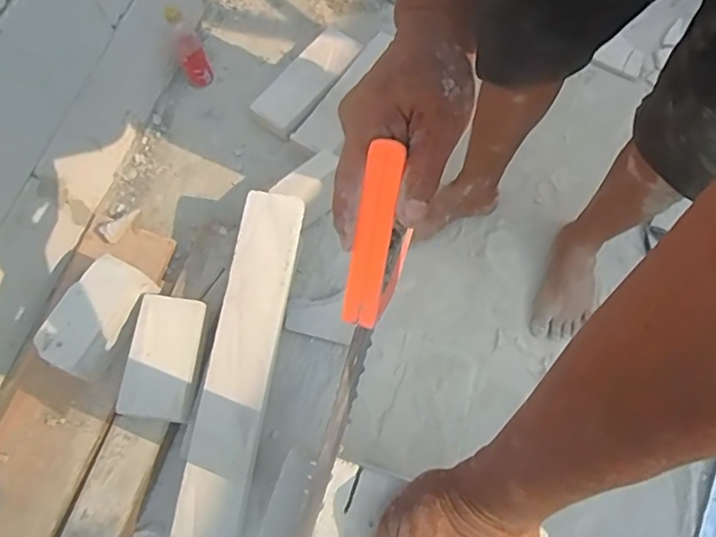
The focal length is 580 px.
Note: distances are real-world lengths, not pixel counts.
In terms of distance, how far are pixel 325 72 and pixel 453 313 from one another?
601 millimetres

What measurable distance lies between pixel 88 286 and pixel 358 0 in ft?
2.987

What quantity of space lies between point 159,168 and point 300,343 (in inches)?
20.61

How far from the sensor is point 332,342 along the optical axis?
112.4 centimetres

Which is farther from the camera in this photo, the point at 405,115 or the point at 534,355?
the point at 534,355

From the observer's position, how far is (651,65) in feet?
4.235

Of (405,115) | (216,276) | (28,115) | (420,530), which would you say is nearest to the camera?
(405,115)

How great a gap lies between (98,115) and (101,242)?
0.862 ft

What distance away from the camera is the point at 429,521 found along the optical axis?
1.242ft

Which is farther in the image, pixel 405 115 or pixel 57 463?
pixel 57 463

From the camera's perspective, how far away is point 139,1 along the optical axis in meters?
1.159

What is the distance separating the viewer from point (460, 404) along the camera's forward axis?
1.065m

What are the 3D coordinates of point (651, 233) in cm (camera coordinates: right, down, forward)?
(57.9, -6.9, 114.8)

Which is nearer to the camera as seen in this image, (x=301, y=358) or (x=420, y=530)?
(x=420, y=530)

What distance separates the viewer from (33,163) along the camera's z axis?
1.023 metres

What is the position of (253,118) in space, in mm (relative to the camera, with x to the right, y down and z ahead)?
(-235, -335, 1301)

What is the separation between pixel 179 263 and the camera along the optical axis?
117.1cm

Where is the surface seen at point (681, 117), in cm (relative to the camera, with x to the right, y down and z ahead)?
(35.9, -16.8, 64.5)

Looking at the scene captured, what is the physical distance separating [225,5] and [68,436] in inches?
41.07

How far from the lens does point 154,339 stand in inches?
39.08

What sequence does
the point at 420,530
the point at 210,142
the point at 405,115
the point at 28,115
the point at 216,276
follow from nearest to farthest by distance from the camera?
the point at 405,115, the point at 420,530, the point at 28,115, the point at 216,276, the point at 210,142

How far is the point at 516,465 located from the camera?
31.9 cm

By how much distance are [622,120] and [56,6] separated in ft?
3.550
